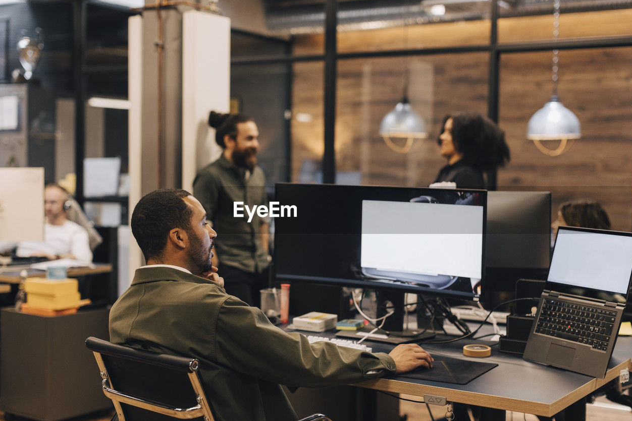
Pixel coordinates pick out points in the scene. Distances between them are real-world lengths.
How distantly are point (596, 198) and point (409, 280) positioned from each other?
3.92m

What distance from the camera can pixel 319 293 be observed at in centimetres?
266

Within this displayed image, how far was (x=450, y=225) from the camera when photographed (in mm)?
2235

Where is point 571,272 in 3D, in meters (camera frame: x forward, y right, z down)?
(2.04, 0.76, 0.18)

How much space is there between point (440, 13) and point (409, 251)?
388 cm

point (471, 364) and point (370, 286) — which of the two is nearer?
point (471, 364)

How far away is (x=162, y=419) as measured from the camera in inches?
64.3

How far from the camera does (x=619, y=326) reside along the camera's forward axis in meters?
1.86

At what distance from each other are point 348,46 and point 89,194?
9.03 ft

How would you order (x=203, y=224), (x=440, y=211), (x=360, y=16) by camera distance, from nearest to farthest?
(x=203, y=224)
(x=440, y=211)
(x=360, y=16)

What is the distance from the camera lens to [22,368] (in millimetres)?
3503

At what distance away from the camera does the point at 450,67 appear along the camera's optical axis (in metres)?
6.06

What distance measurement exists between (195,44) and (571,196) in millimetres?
3646

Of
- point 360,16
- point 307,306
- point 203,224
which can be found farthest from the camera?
point 360,16

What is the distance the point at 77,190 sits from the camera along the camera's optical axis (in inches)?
252

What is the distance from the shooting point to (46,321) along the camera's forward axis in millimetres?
3409

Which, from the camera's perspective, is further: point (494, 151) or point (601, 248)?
point (494, 151)

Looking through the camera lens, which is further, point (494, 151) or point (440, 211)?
point (494, 151)

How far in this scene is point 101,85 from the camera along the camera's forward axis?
20.8ft

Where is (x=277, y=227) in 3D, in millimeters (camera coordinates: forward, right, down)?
(2527, -140, 61)

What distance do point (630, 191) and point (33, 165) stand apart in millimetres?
5156

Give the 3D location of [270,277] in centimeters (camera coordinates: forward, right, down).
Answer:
(285, -19, 28)

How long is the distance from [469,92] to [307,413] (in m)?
4.06
